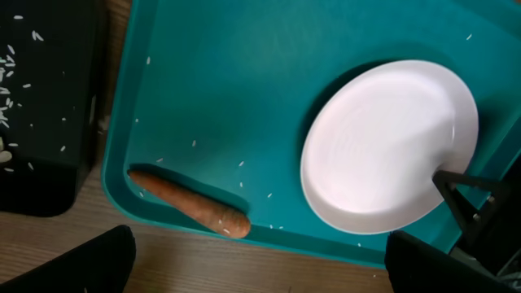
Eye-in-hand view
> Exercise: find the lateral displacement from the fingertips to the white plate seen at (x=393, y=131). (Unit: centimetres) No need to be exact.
14 centimetres to the right
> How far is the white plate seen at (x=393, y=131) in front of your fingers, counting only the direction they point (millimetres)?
Roughly 183 millimetres
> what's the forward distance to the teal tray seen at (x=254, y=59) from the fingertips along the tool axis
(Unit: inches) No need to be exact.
Roughly 7 inches
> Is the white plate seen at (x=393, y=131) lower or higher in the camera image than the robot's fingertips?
Higher
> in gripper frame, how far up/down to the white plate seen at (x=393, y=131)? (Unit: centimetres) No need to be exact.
3 centimetres down
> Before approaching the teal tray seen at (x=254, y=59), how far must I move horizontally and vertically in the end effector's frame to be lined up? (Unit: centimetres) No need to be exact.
1 centimetre to the left and 4 centimetres up
